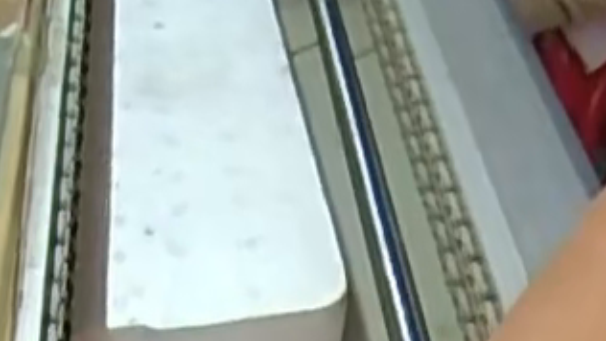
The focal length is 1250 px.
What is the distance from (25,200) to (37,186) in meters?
0.012

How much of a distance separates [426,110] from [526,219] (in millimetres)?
83

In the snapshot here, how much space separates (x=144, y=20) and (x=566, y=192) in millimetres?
298

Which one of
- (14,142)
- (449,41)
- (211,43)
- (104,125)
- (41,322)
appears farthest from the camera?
(211,43)

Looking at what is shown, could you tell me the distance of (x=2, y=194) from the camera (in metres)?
0.423

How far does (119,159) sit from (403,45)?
13.2 centimetres

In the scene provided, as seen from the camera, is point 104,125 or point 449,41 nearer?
point 449,41

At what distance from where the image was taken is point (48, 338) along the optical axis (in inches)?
15.43

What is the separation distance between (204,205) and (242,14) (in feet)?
0.555

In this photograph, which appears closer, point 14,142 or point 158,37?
point 14,142

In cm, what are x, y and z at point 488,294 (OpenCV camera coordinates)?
(5.9, 4.0, 40.1)

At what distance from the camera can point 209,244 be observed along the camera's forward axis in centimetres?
49.8

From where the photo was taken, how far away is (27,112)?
1.558ft

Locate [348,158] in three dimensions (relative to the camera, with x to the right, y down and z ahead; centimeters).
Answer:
(2.3, -0.6, 64.7)

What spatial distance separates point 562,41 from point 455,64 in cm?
65.3

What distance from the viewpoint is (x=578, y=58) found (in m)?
1.150

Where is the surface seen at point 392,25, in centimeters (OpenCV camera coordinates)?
(4.0, -6.4, 55.5)

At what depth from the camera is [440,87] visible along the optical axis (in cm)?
49.5

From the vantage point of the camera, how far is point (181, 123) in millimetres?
579

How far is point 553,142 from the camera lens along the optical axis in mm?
451

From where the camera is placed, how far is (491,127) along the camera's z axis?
0.463m

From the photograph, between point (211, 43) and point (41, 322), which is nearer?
point (41, 322)

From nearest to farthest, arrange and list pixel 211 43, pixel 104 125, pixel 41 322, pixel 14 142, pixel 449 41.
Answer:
pixel 41 322 → pixel 14 142 → pixel 449 41 → pixel 104 125 → pixel 211 43
